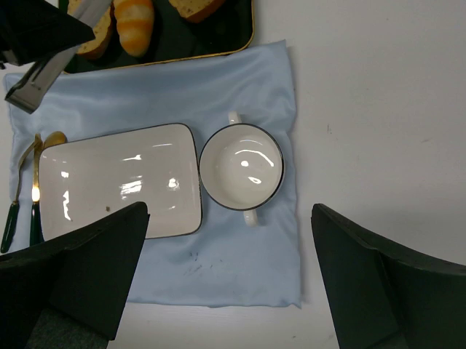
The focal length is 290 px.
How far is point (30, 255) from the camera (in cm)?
7.8
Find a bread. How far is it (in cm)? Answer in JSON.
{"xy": [133, 14], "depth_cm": 40.8}
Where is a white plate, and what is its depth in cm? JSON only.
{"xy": [92, 177], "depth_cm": 42.6}
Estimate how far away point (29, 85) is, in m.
0.260
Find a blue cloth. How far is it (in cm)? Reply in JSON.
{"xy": [230, 263], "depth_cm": 39.0}
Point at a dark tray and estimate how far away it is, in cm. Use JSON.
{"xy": [226, 33], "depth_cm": 41.5}
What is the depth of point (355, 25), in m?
0.386
